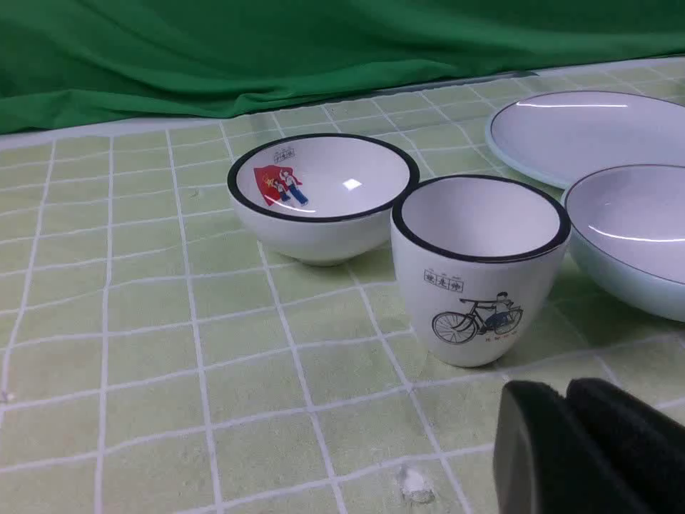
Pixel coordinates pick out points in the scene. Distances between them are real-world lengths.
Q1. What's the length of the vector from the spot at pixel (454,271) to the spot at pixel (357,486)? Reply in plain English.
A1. 0.097 m

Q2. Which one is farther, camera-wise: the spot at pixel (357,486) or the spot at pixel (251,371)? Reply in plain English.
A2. the spot at pixel (251,371)

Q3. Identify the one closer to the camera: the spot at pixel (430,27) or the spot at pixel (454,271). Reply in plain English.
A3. The spot at pixel (454,271) is the nearer one.

